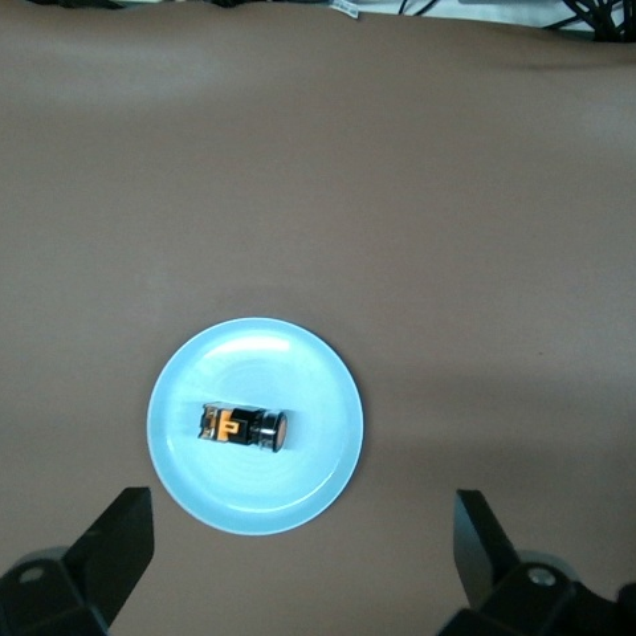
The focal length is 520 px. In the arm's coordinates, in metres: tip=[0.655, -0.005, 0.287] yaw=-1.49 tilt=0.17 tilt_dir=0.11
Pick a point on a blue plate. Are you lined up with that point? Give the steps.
Blue plate: at (305, 363)
Where the gripper would land: (327, 422)
Offset right in the image ~ -0.018 m
Offset up in the image ~ 0.052 m
Image right, in the arm's axes = (cos(yaw), sin(yaw)) = (cos(-1.49), sin(-1.49)) = (0.081, -0.997)
Image up, in the arm's axes = (-sin(yaw), cos(yaw)) = (0.997, 0.081)
Move = offset right * image right + offset up * image up = -0.018 * (0.081, -0.997) + 0.052 * (0.997, 0.081) = (0.050, 0.022) m
Goal = tip + move = (0.655, -0.005) + (0.050, 0.022) = (0.705, 0.017) m
Distance to move = sqrt(0.050**2 + 0.022**2) = 0.055 m
Lined up (within 0.02 m)? 0.055 >= 0.02, so no
